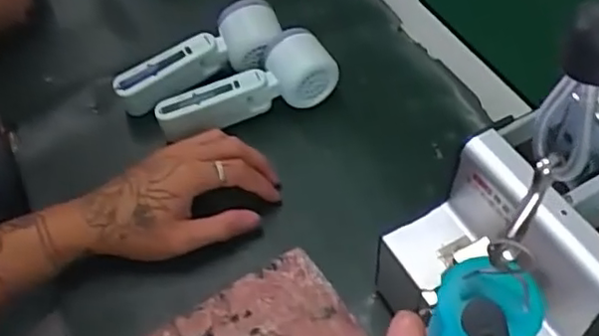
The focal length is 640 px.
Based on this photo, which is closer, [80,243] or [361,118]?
[80,243]

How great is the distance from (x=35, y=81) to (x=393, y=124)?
0.369m

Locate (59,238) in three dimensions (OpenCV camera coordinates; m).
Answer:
(-0.182, 0.053, 0.484)

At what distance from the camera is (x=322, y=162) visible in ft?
1.924

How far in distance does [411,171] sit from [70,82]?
363mm

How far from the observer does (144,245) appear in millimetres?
489

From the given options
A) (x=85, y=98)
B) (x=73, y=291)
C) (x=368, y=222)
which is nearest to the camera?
(x=73, y=291)

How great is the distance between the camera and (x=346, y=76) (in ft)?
2.078

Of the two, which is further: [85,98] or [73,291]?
[85,98]

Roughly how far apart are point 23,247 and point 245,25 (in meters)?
0.284

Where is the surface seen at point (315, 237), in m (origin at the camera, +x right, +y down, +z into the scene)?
(0.014, 0.060, 0.559)

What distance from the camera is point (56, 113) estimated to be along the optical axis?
611 mm

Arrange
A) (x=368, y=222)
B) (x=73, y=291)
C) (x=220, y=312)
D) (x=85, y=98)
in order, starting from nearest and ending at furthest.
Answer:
(x=220, y=312) → (x=73, y=291) → (x=368, y=222) → (x=85, y=98)

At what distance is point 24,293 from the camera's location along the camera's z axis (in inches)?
18.60

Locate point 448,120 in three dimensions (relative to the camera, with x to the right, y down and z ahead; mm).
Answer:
(134, -42, 574)

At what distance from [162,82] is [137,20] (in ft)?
0.552

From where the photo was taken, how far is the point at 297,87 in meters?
0.595

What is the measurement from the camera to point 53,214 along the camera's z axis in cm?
49.5

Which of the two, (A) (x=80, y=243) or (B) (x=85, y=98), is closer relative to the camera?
(A) (x=80, y=243)

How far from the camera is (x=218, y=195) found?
510mm

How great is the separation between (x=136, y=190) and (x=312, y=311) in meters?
0.164

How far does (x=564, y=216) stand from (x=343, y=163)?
0.822ft

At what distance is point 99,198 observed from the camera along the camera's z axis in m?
0.497
